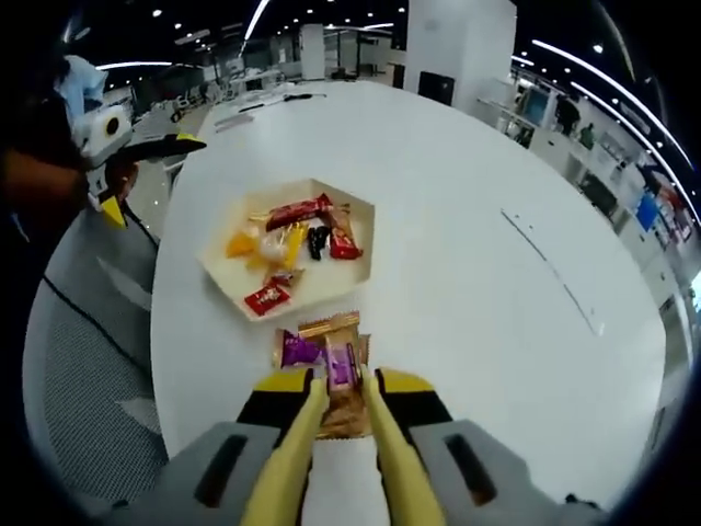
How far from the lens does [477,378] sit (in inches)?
7.13

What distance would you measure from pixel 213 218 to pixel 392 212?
0.283 metres

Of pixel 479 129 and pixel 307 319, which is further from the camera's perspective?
pixel 479 129

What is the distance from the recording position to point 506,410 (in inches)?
6.12

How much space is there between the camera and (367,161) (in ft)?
1.383

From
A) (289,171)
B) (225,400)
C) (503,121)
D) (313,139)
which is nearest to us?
(225,400)

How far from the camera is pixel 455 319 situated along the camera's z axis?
0.729ft

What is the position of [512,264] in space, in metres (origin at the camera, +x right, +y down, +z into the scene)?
(0.238, -0.005, 0.267)

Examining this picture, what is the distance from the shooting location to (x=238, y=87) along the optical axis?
10.960 ft

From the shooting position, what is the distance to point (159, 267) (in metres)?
0.261

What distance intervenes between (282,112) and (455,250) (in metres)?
0.798

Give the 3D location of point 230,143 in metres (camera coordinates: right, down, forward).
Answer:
(-0.329, -0.358, 0.526)

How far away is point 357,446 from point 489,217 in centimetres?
37.4

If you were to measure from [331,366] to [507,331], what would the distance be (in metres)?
0.209

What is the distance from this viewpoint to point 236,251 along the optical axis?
26.3cm

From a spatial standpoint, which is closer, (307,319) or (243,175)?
(307,319)

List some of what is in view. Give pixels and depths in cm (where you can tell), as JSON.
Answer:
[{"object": "grey mesh chair", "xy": [88, 362]}, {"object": "cream hexagonal tray", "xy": [362, 207], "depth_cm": 28.7}, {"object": "round white table", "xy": [493, 328], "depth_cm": 21.3}, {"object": "brown-and-purple wrapped candy bar", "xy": [343, 368], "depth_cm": 13.1}]

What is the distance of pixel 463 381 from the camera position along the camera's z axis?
18.1 centimetres
